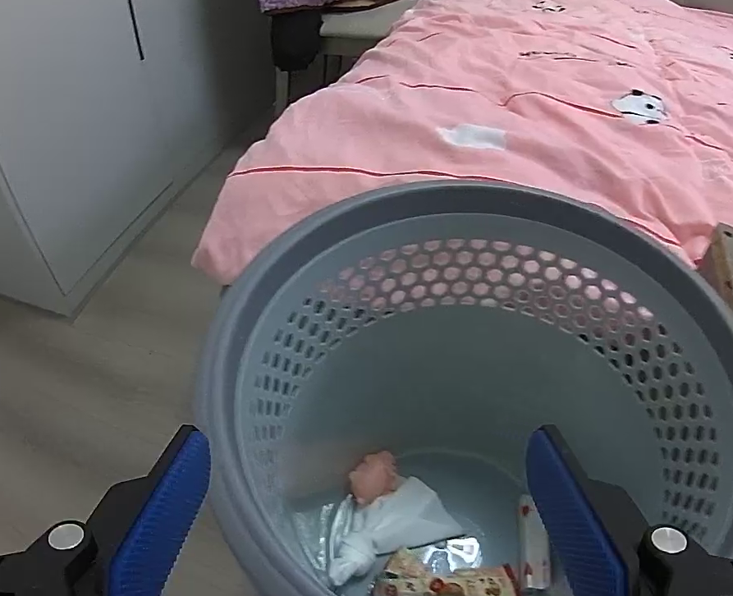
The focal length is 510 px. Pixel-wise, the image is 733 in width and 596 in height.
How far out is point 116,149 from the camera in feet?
3.79

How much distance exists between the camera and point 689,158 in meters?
0.52

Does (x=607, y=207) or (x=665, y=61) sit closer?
(x=607, y=207)

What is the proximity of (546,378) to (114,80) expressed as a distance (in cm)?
121.3

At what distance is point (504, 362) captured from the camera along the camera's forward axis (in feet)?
1.16

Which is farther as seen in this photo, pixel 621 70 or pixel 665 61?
pixel 665 61

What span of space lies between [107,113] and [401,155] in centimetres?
94.0

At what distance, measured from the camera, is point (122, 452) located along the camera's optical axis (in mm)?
875

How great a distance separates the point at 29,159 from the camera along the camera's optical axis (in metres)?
0.89

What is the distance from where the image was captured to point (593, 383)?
12.33 inches

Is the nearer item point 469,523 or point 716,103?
point 469,523

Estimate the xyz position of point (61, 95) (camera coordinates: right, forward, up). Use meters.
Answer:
(-0.685, 0.926, 0.463)

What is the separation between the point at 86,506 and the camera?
79.0 cm

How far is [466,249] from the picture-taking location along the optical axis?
0.31m

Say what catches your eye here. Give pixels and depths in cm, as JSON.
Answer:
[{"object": "white tissue", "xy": [407, 524], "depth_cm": 38.6}, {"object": "grey-blue perforated basket", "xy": [448, 199], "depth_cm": 28.8}, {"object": "pink wad", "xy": [378, 476], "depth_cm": 40.2}, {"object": "small packet", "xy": [532, 544], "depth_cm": 36.1}, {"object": "printed snack wrapper", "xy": [448, 589], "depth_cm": 32.4}]

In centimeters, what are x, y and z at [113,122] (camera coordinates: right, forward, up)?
(-63.8, 111.3, 44.8)

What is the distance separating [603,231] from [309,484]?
0.829 feet

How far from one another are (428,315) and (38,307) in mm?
1226
